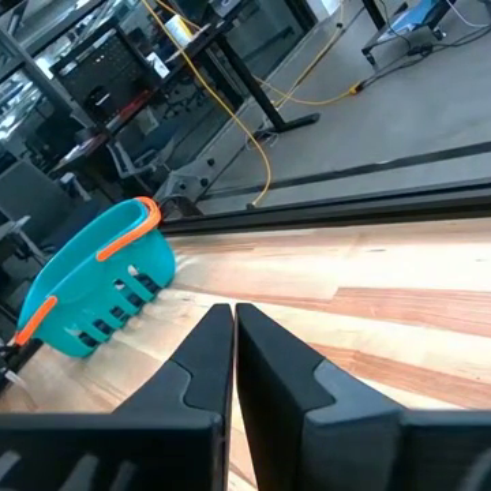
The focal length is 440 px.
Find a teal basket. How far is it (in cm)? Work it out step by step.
Location: (98, 287)
Edge pixels: (32, 339), (157, 229)
Size in the image = √((157 - 32)² + (339 - 229)²) = 167 px
Physical size ≈ 20.0 cm
Distance = focal length · physical size / size in the image = 440 · 20.0 / 167 = 52.7 cm
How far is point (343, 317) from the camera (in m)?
0.325
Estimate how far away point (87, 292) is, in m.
0.532
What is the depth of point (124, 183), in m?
3.526
